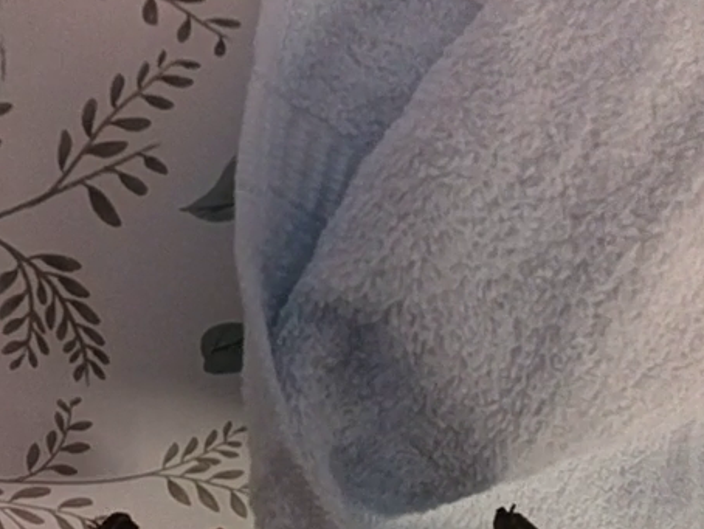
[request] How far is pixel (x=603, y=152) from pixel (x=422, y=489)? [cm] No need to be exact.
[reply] The segment joining pixel (x=603, y=152) and pixel (x=422, y=489) has a length of 8cm.
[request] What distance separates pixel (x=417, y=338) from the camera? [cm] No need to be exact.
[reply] In this image, the depth of pixel (x=417, y=338) is roughly 10cm.
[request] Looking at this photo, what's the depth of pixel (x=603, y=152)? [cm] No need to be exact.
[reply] The range from the camera to pixel (x=603, y=152) is 10cm.
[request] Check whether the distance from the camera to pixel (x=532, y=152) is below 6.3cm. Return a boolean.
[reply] False
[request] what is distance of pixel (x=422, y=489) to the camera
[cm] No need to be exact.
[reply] In camera coordinates, pixel (x=422, y=489) has a depth of 11cm.
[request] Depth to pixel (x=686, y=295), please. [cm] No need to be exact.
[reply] In camera coordinates, pixel (x=686, y=295) has a depth of 10cm.
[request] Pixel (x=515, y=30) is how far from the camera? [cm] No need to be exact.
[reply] Pixel (x=515, y=30) sits 10cm from the camera.
